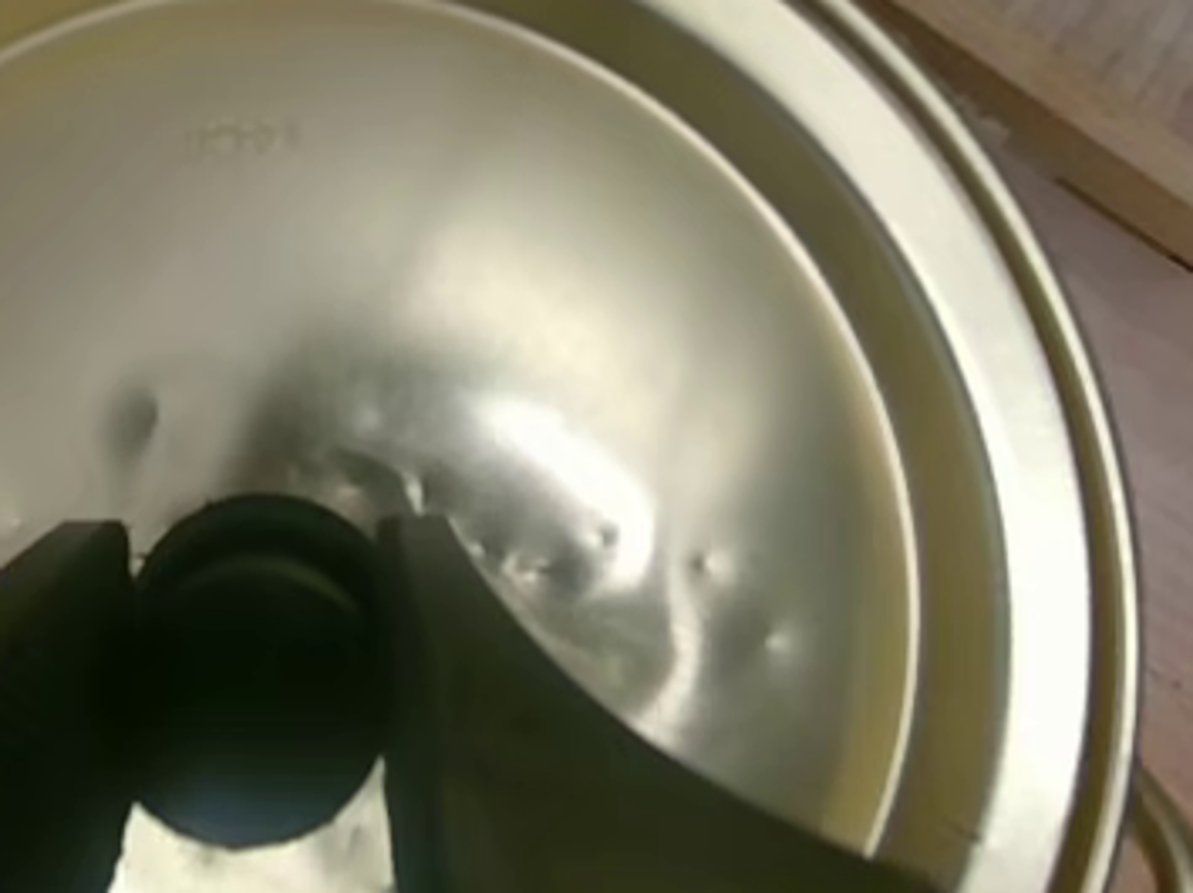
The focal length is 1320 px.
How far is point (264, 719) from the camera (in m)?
0.112
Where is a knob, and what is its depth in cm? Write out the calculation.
Location: (247, 699)
Edge pixels: (246, 497), (246, 847)
Apparent span = 847 - 497 = 350 px
Physical span ≈ 3.1 cm
Distance from the camera = focal length · physical span / apparent span = 1320 · 3.1 / 350 = 11.7 cm
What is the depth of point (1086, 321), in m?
0.226
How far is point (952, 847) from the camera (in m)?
0.140
